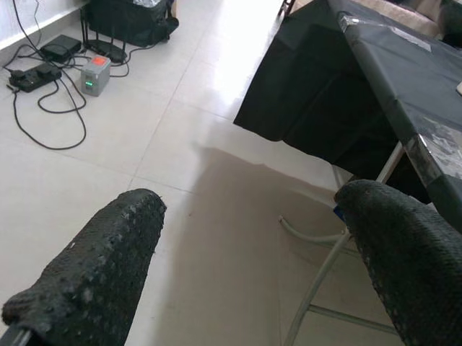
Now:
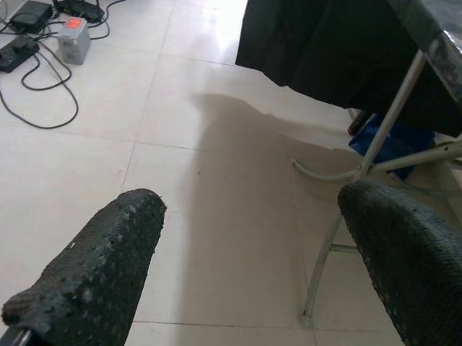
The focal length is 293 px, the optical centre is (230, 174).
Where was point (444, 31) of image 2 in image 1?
[418, 134]
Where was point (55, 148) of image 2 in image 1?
[56, 169]
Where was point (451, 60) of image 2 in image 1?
[423, 157]
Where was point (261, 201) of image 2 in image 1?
[245, 251]
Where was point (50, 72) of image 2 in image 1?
[67, 98]
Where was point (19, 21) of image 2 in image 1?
[49, 51]
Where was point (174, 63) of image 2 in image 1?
[182, 110]
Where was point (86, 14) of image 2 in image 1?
[111, 54]
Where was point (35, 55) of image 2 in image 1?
[56, 81]
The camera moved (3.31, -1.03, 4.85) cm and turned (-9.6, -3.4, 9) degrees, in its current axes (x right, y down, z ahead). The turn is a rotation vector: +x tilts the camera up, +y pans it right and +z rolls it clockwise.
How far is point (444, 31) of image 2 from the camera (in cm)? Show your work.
Match in image 1: (418, 134)
Lens distortion: small
Corrected for the turn = (418, 134) rotated by (9.6, 3.4, -9) degrees = (440, 46)
Disparity in y = 46 - 31 = 15 px
Pixels from centre = 46 - 174 = -128 px
Depth = (focal length * move down - pixels from centre * move ahead) / disparity = (293 * (-1.03) - (-128) * 4.85) / 15 = (-301.79 - (-620.8)) / 15 = 319.01 / 15 = 21.3 cm
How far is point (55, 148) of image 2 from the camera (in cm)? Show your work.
Match in image 1: (56, 169)
Lens distortion: small
Corrected for the turn = (56, 169) rotated by (9.6, 3.4, -9) degrees = (75, 146)
Disparity in x = 75 - 55 = 20 px
Pixels from centre = 75 - 230 = -155 px
Depth = (focal length * move right - pixels from centre * move ahead) / disparity = (293 * 3.31 - (-155) * 4.85) / 20 = (969.83 - (-751.75)) / 20 = 1721.58 / 20 = 86.1 cm
